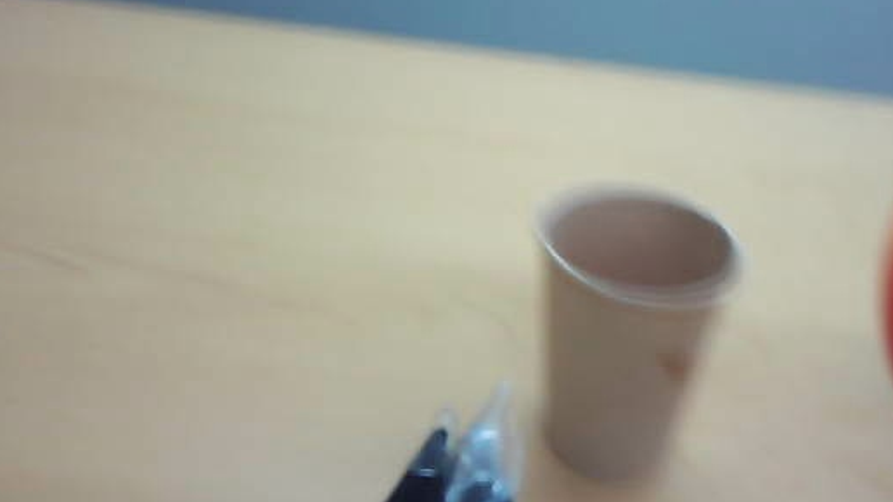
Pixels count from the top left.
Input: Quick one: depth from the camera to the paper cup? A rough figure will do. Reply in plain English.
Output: 261 millimeters, roughly.
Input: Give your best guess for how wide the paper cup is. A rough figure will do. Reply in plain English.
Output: The paper cup: about 58 millimeters.
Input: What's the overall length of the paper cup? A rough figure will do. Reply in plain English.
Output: Estimated 110 millimeters.
